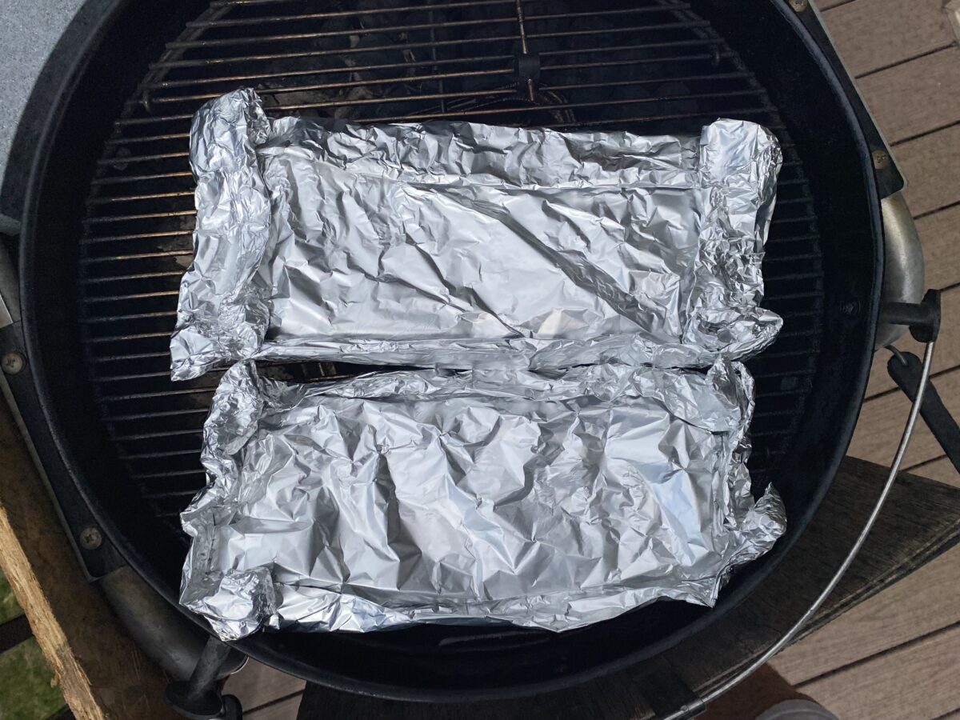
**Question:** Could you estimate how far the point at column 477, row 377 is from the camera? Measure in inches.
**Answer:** approximately 20.9 inches

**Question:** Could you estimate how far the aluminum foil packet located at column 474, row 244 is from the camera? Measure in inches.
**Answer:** approximately 20.3 inches

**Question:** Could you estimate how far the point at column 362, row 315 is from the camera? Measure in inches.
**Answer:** approximately 20.2 inches

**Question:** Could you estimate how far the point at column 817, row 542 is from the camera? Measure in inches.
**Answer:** approximately 22.1 inches

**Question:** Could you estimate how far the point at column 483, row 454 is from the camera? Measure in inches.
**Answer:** approximately 20.2 inches

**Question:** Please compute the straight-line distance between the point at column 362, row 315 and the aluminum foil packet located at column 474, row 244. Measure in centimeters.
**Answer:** approximately 8.4 centimeters

